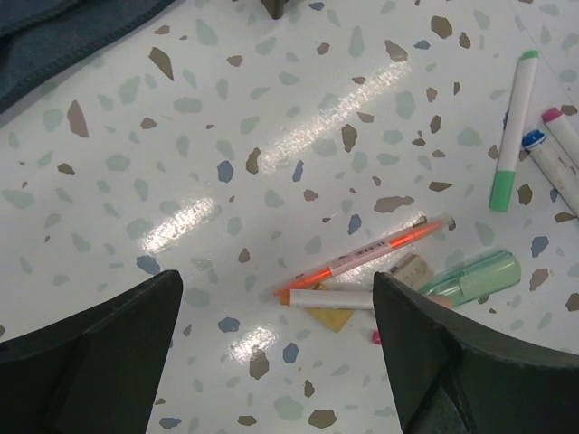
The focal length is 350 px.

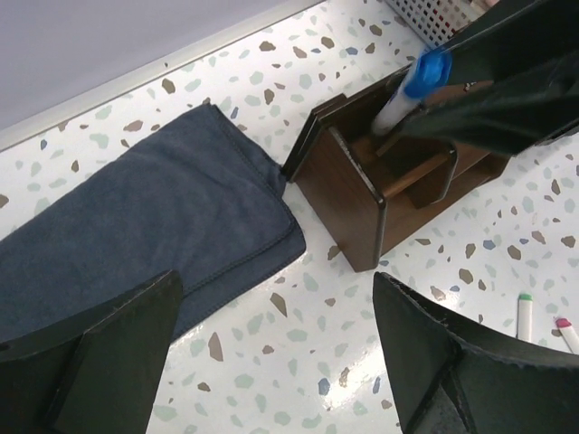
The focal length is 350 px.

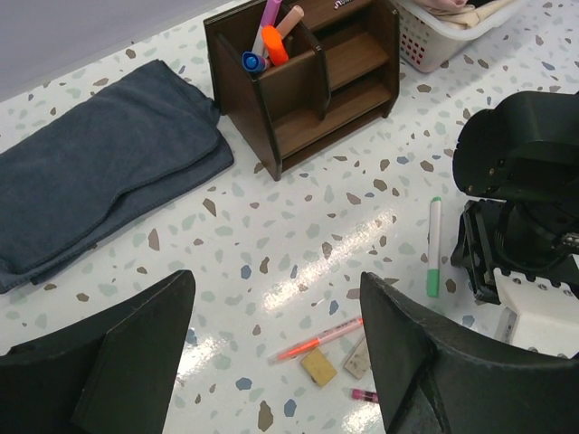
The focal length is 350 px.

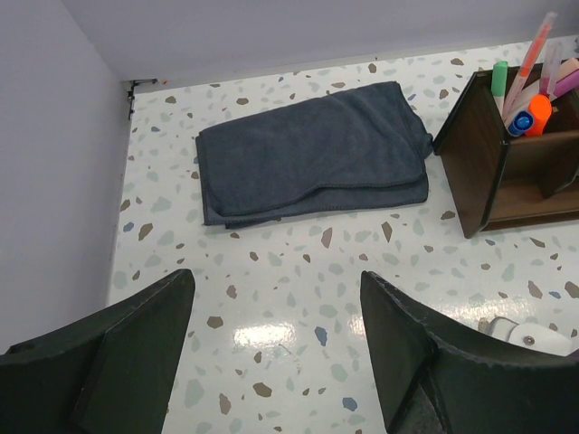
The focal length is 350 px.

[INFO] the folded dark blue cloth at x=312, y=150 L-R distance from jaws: Right 0.034 metres
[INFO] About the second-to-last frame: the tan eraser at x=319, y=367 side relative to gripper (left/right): Right
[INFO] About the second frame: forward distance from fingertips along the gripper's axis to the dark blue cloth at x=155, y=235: 0.138 metres
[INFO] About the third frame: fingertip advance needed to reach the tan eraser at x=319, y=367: 0.043 metres
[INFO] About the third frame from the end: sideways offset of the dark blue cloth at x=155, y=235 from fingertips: Left 0.128 metres
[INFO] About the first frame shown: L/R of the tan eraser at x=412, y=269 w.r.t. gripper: Right
